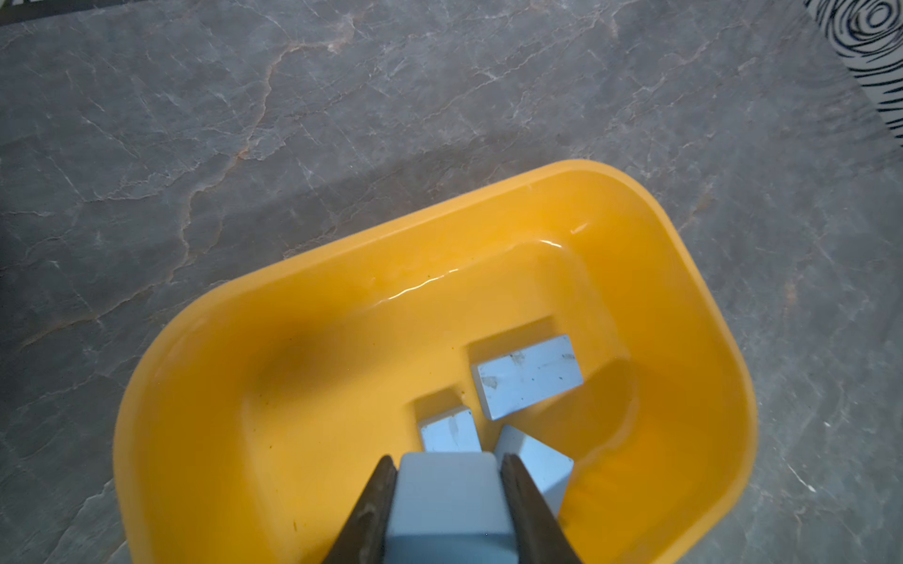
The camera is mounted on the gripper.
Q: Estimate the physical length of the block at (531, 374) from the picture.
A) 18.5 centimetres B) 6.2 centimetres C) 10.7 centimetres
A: B
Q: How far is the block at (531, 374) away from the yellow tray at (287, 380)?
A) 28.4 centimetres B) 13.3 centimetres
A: B
